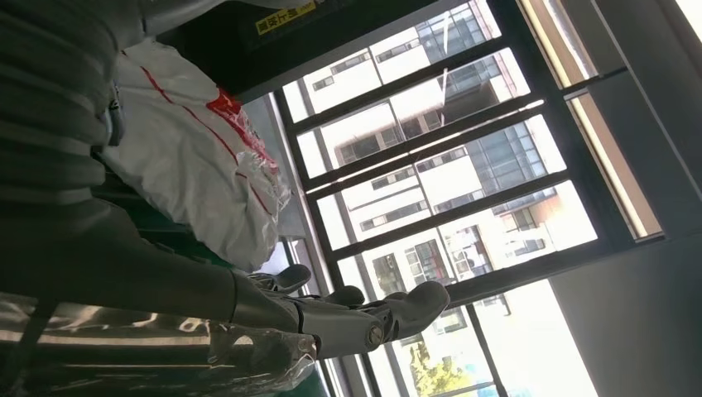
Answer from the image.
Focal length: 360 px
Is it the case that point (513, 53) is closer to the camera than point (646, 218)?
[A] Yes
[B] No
[B]
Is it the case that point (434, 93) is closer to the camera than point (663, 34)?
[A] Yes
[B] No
[B]
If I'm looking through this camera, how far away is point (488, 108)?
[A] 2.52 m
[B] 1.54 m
[A]
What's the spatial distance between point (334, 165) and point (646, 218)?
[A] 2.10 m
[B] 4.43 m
[A]
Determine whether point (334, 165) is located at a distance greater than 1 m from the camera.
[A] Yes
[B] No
[A]
